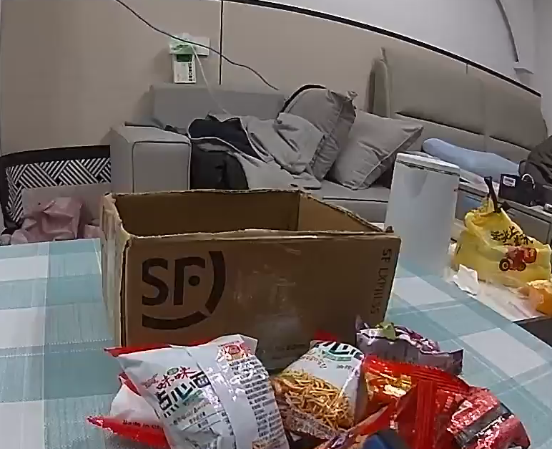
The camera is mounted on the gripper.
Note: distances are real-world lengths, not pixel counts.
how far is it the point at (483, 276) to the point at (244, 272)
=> My estimate is 39.4 inches.
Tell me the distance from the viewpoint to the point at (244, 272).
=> Close to 14.5 inches.
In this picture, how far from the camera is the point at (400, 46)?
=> About 121.6 inches.
